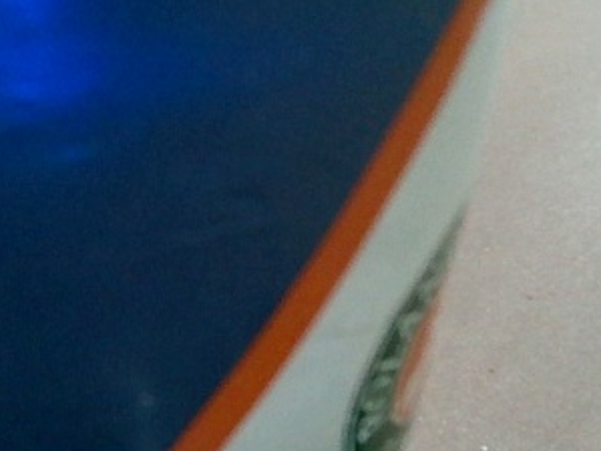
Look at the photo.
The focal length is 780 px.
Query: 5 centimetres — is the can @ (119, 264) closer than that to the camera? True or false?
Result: False.
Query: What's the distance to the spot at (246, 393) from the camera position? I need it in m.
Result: 0.09 metres.
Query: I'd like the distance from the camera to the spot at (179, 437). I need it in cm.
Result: 9 centimetres.
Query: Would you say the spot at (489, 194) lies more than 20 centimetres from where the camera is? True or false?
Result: True.
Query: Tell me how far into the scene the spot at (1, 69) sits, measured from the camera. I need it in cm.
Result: 8 centimetres.
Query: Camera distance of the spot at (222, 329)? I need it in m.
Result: 0.09 metres.
